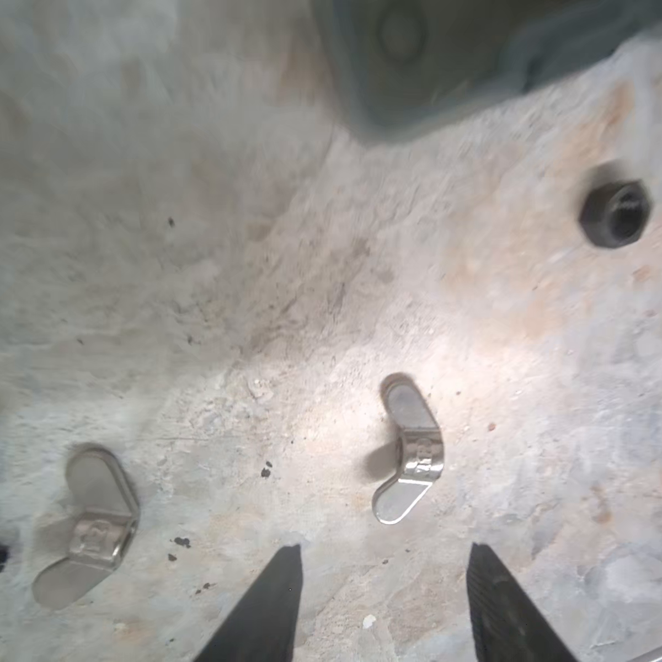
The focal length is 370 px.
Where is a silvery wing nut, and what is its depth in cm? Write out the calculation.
Position in the image: (409, 453)
Edge pixels: (405, 516), (415, 383)
Apparent size = √((415 - 405)² + (516 - 383)²) = 133 px
True size ≈ 6.3 cm
Distance from the camera = focal length × true size / apparent size = 370 × 6.3 / 133 = 17.5 cm
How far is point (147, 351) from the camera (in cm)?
12.9
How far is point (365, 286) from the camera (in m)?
0.137
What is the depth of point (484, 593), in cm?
8.0
